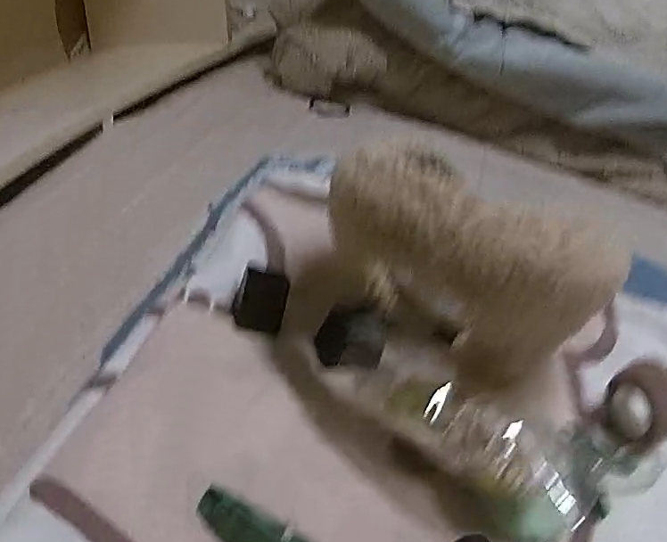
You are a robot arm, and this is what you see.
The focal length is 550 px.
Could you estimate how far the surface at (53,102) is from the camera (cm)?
Approx. 52.2 cm.
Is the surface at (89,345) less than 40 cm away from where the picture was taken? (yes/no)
Yes.
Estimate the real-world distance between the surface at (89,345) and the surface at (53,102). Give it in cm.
Approx. 40.1 cm.
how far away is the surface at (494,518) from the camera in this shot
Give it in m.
Approx. 0.200 m.
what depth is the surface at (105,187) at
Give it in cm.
Approx. 38.9 cm.
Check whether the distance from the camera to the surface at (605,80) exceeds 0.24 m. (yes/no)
Yes.
